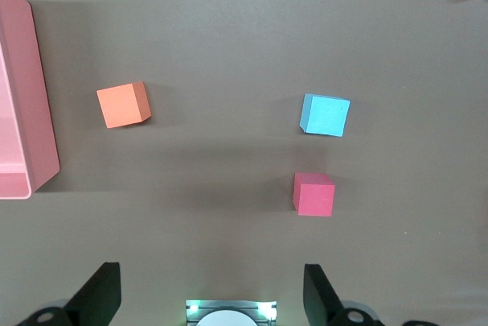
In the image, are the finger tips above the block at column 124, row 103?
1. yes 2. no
2
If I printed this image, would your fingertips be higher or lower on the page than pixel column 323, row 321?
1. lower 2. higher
2
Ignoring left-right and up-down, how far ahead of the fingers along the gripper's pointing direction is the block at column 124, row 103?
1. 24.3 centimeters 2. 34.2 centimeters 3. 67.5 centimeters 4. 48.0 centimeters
2
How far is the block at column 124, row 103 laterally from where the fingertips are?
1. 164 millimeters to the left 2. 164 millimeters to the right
1
